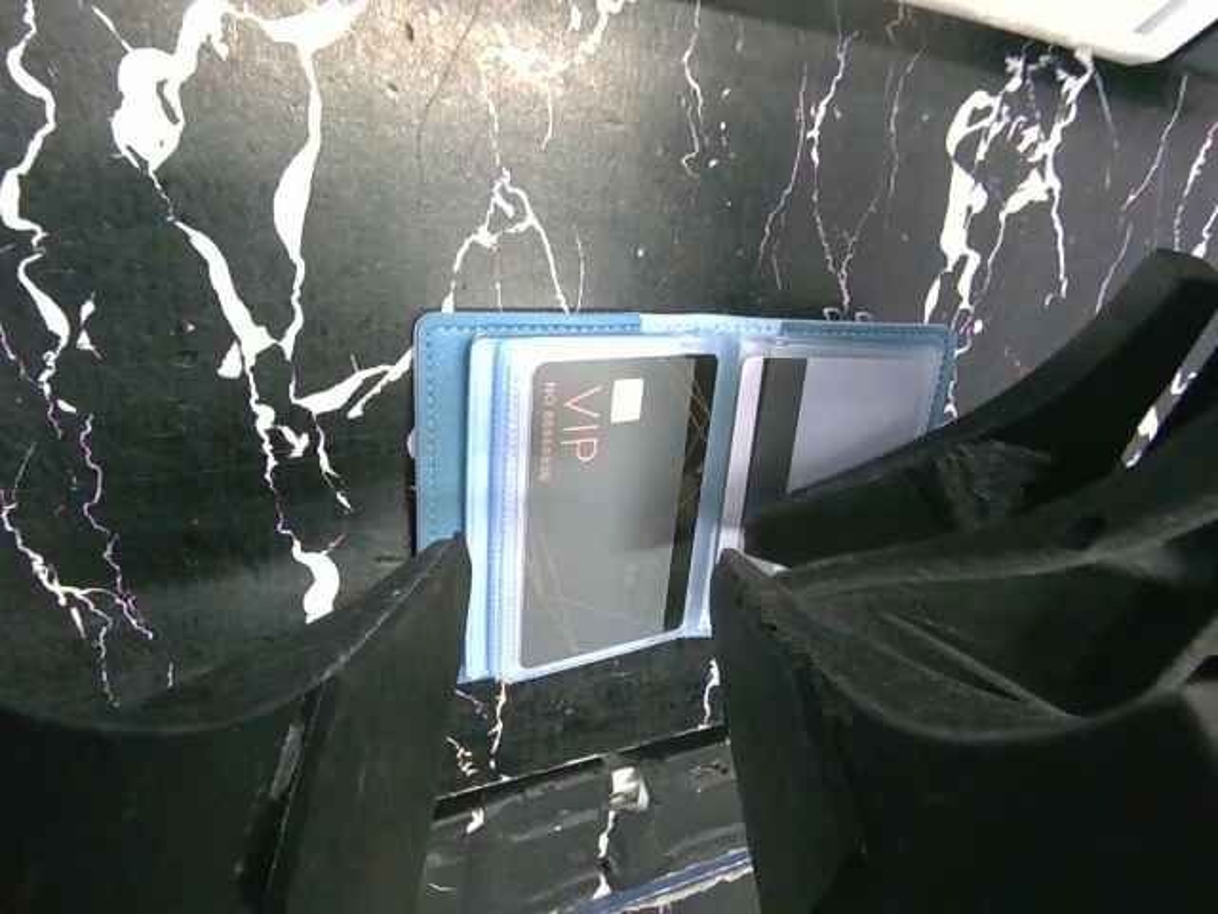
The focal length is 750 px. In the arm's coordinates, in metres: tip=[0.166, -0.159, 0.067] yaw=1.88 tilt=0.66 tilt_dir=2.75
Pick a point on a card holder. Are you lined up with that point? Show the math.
Card holder: at (809, 398)
Going straight down, the gripper lands at: (512, 482)
Error right in the image ≈ 0.088 m
Error up in the image ≈ 0.011 m
Image right, in the arm's axes = (cos(yaw), sin(yaw)) = (cos(1.88), sin(1.88)) = (-0.304, 0.953)
Image up, in the arm's axes = (-sin(yaw), cos(yaw)) = (-0.953, -0.304)
Move = error right * image right + error up * image up = 0.088 * (-0.304, 0.953) + 0.011 * (-0.953, -0.304) = (-0.037, 0.081) m
New position = tip + move = (0.166, -0.159) + (-0.037, 0.081) = (0.129, -0.078) m
Length of the move = sqrt((-0.037)^2 + 0.081^2) = 0.089 m
Lined up (within 0.02 m)? 0.089 >= 0.02, so no
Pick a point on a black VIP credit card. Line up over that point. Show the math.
Black VIP credit card: at (619, 427)
Going straight down, the gripper lands at: (512, 482)
Error right in the image ≈ 0.029 m
Error up in the image ≈ 0.011 m
Image right, in the arm's axes = (cos(yaw), sin(yaw)) = (cos(1.88), sin(1.88)) = (-0.304, 0.953)
Image up, in the arm's axes = (-sin(yaw), cos(yaw)) = (-0.953, -0.304)
Move = error right * image right + error up * image up = 0.029 * (-0.304, 0.953) + 0.011 * (-0.953, -0.304) = (-0.019, 0.024) m
New position = tip + move = (0.166, -0.159) + (-0.019, 0.024) = (0.147, -0.135) m
Length of the move = sqrt((-0.019)^2 + 0.024^2) = 0.031 m
Lined up already (within 0.02 m)? 0.031 >= 0.02, so no
